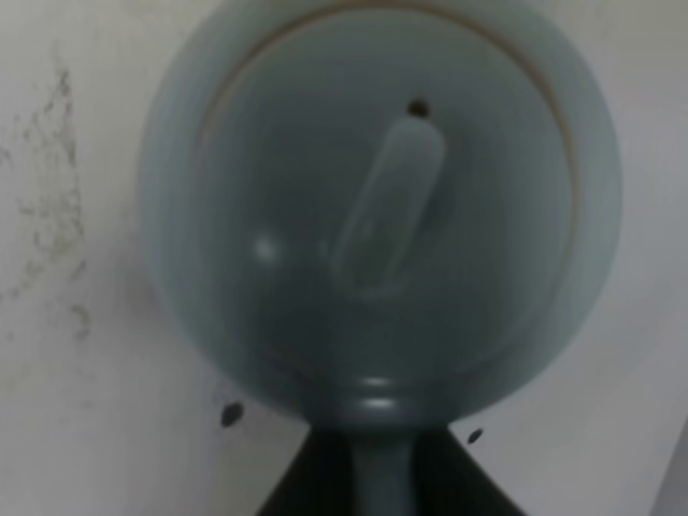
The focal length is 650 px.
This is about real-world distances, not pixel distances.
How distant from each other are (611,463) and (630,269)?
153mm

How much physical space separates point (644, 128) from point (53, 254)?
25.9cm

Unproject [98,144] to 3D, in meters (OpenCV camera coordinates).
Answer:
(-0.070, -0.034, 0.186)

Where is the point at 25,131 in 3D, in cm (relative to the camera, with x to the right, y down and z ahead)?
(-8.5, -3.5, 17.6)

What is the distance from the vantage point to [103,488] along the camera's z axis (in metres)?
0.241

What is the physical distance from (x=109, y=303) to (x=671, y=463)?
1.401ft

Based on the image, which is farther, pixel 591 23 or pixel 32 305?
pixel 591 23

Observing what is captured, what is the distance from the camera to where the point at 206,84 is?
0.610 feet

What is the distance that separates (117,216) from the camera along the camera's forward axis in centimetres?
19.8

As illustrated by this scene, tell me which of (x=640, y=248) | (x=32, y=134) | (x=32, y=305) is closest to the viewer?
(x=32, y=134)

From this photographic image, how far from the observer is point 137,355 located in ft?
0.731

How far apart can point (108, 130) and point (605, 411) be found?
333mm

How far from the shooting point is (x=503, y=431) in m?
0.355

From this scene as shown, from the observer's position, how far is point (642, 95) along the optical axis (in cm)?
29.4

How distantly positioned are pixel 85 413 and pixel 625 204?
25.8 centimetres

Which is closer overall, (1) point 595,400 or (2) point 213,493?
(2) point 213,493

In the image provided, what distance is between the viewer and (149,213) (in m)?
0.195

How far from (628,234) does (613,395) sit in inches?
4.34

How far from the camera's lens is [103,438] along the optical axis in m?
0.231

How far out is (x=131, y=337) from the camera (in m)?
0.219

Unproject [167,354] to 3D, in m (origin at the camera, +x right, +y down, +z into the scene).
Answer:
(-0.062, 0.032, 0.228)

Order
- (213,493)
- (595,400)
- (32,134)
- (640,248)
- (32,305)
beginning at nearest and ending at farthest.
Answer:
(32,134) → (32,305) → (213,493) → (640,248) → (595,400)
